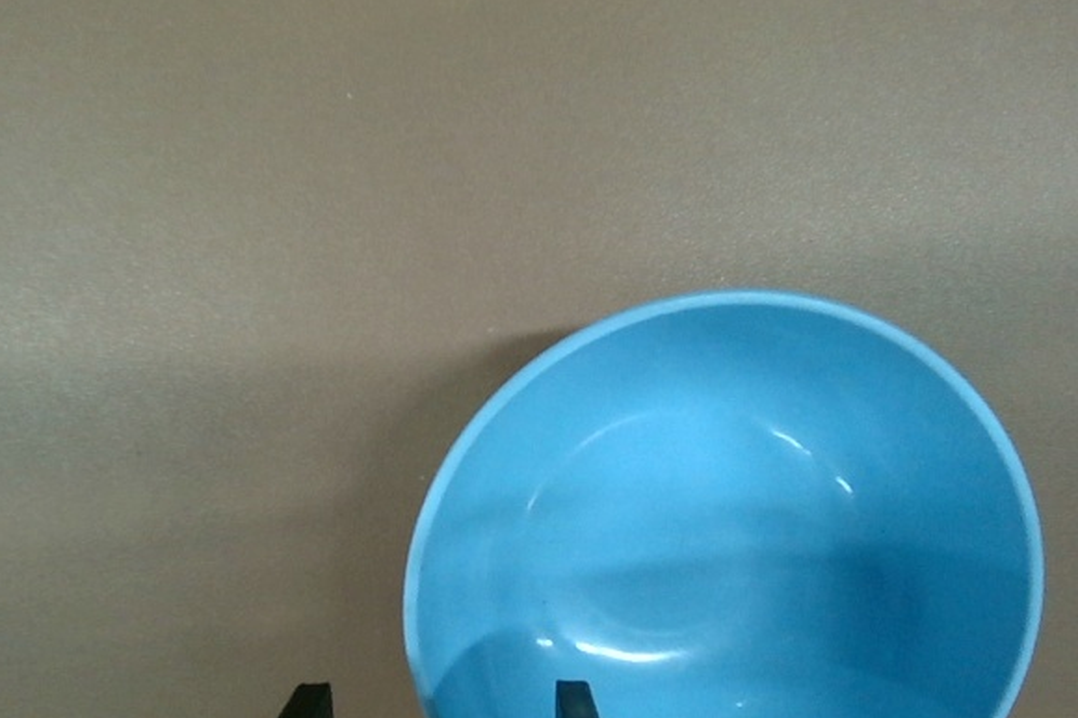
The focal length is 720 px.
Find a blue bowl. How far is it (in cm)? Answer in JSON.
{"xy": [736, 512], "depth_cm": 19.2}
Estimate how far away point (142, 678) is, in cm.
21.1
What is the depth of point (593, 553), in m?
0.192
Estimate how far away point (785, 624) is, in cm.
19.4
